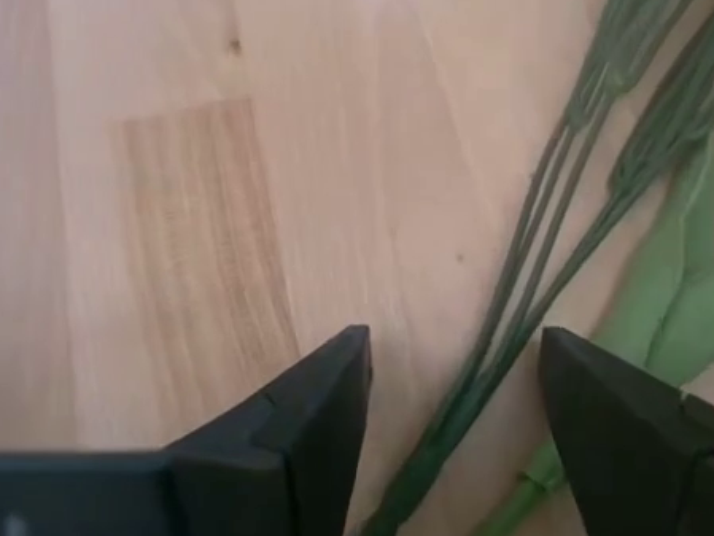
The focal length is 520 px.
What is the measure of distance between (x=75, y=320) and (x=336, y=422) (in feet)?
0.225

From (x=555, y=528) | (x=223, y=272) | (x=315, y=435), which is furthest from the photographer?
(x=223, y=272)

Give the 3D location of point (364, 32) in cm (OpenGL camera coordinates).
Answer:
(0.2, 6.1, -13.4)

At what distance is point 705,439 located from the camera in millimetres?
58

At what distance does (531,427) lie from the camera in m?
0.102

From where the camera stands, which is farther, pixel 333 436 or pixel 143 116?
pixel 143 116

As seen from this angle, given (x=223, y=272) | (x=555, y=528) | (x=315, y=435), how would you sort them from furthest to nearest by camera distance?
1. (x=223, y=272)
2. (x=555, y=528)
3. (x=315, y=435)

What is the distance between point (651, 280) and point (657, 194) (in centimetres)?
2.4

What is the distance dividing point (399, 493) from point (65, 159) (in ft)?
0.349

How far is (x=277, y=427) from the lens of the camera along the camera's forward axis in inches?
2.57

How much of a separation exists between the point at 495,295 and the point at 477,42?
0.068 meters

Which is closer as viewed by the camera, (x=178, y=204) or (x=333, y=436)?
(x=333, y=436)

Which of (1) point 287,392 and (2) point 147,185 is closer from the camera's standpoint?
(1) point 287,392

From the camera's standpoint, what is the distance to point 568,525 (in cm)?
9.6

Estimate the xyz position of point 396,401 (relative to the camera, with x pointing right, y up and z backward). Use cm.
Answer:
(0.8, -2.7, -10.5)

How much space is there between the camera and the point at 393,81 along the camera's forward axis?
12.9 centimetres

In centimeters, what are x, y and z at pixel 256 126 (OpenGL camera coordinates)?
(-2.4, 3.4, -12.7)

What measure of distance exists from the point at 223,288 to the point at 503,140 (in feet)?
0.242

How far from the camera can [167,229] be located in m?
0.120

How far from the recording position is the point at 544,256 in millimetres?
113

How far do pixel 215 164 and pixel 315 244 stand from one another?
0.103 feet

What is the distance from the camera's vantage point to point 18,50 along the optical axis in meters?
0.137

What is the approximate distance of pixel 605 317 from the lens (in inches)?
4.26
